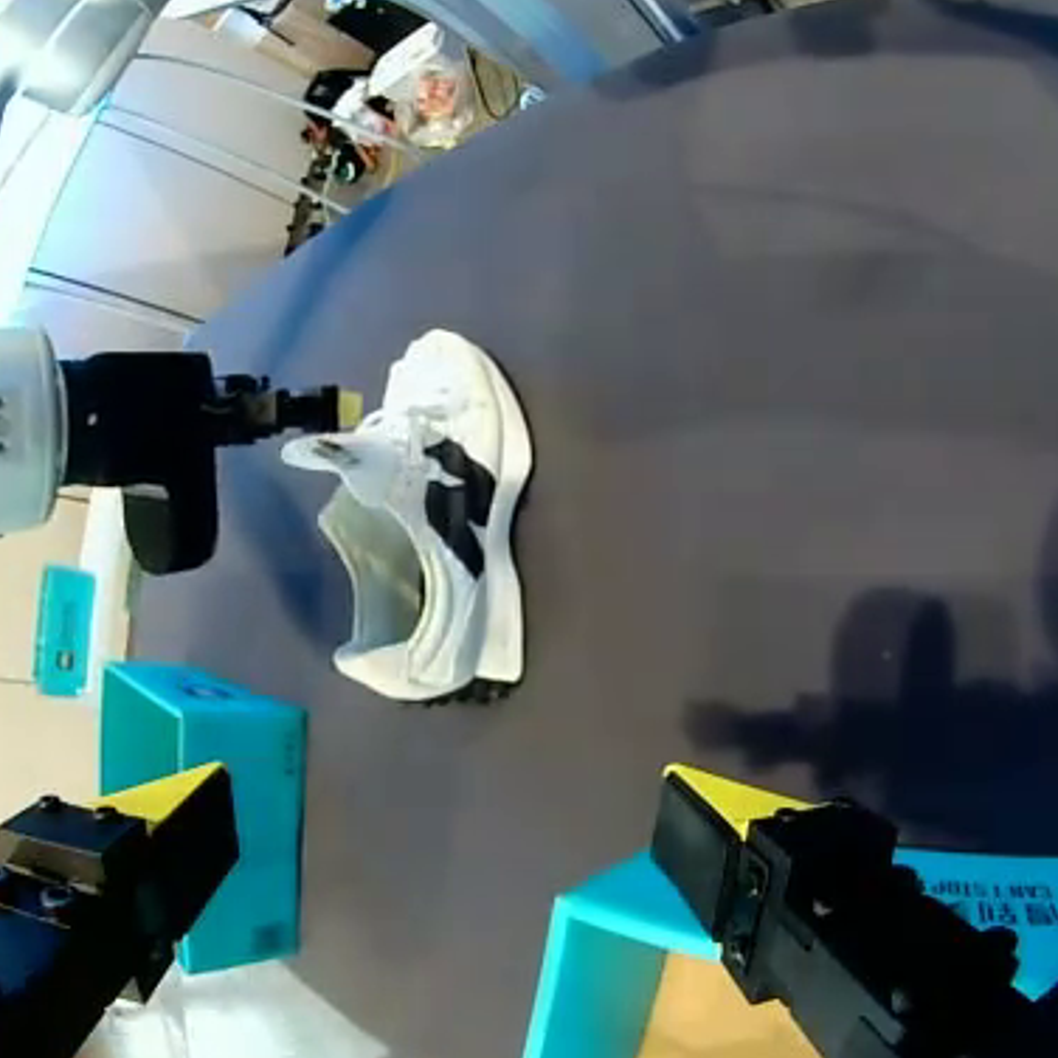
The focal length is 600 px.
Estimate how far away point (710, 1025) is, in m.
0.25
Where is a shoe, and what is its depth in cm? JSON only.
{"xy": [417, 521], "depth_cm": 37.8}
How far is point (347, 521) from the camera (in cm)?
40.8
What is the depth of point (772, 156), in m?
0.31
